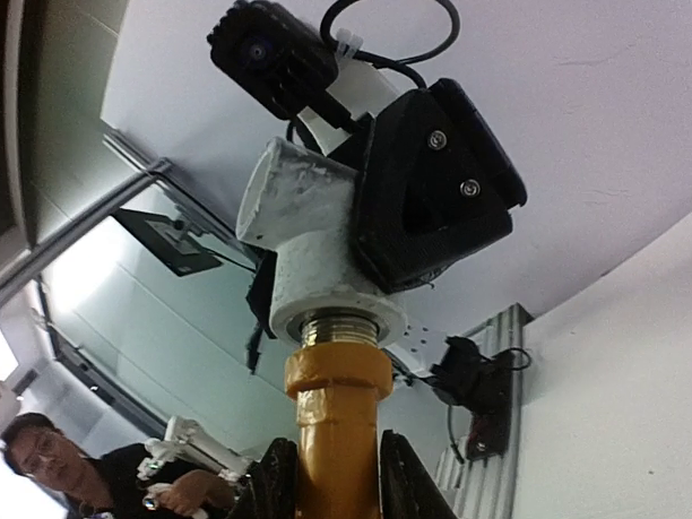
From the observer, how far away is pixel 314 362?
90 mm

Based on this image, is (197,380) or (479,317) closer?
(479,317)

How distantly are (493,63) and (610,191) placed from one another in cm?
25.7

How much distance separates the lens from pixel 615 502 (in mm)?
291

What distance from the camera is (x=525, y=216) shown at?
57.2cm

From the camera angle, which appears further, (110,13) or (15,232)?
(15,232)

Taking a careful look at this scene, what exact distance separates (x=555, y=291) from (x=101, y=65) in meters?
1.48

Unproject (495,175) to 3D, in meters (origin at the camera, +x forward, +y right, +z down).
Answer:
(0.155, 0.064, -0.035)

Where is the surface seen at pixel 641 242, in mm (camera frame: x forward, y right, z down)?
(506, 479, -27)

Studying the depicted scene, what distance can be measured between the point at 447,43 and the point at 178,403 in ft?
9.58

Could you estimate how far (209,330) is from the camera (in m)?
1.78

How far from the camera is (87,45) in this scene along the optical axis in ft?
3.31

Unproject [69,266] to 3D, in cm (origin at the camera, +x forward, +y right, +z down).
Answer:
(203.1, -173.9, 4.4)

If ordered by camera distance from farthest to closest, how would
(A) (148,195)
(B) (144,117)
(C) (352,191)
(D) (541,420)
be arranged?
(A) (148,195) → (B) (144,117) → (D) (541,420) → (C) (352,191)

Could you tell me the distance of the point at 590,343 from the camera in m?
0.49

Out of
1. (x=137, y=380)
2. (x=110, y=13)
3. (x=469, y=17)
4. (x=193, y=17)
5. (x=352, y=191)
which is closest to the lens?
(x=352, y=191)

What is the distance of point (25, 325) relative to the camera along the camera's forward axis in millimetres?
2707

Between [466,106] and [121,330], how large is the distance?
2650 millimetres

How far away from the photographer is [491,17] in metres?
0.42

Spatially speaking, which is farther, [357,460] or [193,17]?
[193,17]

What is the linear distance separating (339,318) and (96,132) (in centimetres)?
158.0

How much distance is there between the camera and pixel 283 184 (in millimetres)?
104

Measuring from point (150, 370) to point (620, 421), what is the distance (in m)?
2.75
